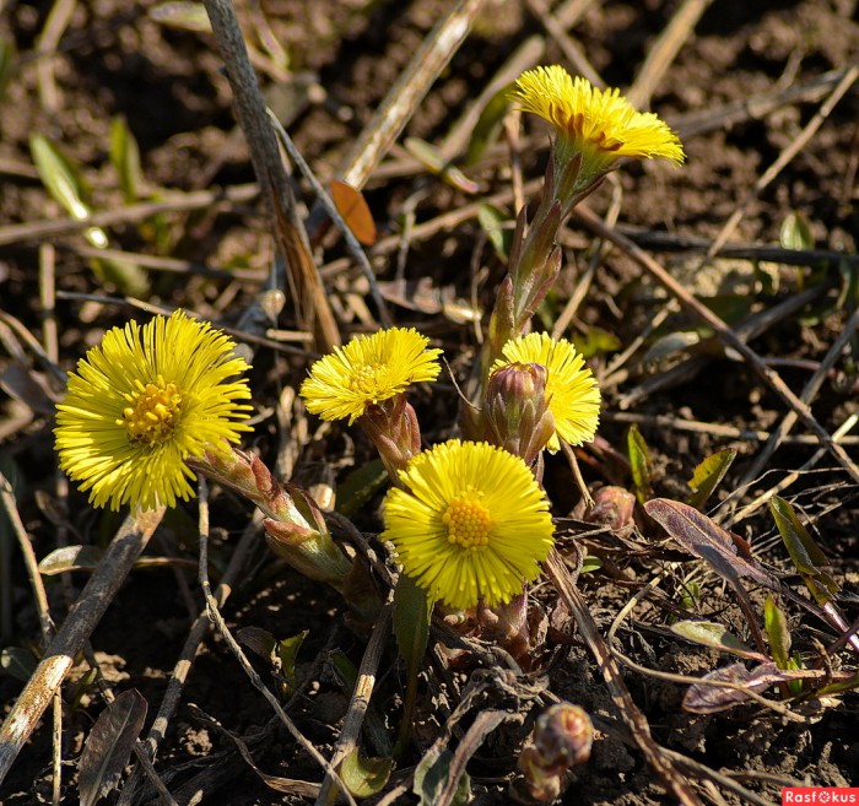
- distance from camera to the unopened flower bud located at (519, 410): 176 millimeters.
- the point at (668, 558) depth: 196 millimeters.
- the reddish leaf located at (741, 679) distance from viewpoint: 173 millimeters.
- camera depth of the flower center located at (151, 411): 179 millimeters.
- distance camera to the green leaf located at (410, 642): 179 millimeters.
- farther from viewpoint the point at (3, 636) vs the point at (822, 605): The point at (3, 636).
